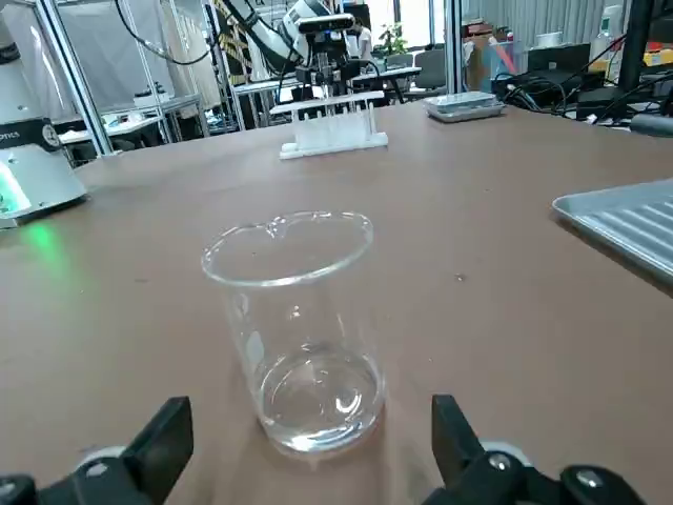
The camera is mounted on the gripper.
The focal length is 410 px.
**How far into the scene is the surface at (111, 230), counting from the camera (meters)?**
0.573 meters

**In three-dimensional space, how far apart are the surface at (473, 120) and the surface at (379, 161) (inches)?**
13.8 inches

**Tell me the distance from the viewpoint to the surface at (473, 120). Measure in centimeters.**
92.2 centimeters

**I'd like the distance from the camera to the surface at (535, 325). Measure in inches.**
10.1 inches

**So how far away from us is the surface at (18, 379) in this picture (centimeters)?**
28.5 centimeters

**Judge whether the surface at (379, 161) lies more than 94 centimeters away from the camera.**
no

